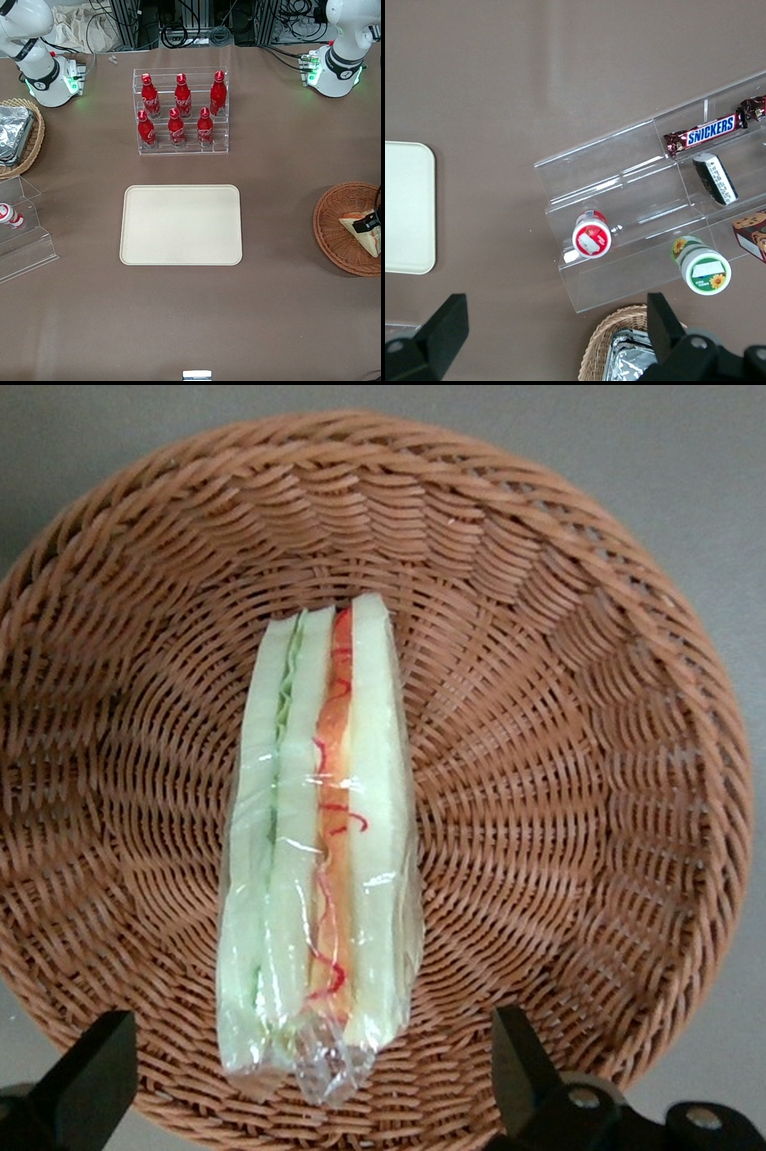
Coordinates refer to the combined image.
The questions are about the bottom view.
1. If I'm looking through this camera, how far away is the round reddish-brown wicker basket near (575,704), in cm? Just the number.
24.6
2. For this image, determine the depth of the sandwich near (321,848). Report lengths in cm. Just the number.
17.7
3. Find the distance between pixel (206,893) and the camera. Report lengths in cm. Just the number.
28.0
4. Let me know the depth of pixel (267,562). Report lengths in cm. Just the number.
24.1
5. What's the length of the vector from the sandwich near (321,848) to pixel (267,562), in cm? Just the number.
12.4
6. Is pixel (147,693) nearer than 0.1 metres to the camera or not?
No
